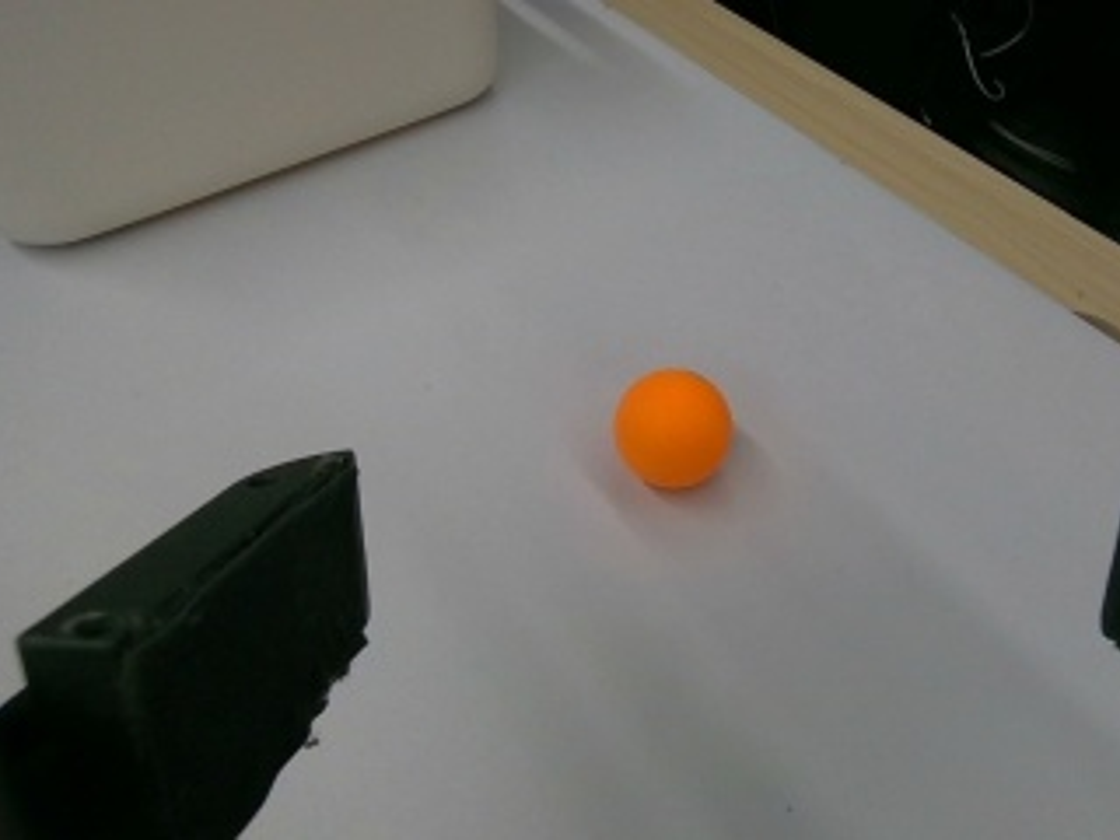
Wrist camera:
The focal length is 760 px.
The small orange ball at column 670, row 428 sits 24 cm from the camera.
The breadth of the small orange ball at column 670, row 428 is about 4 cm.
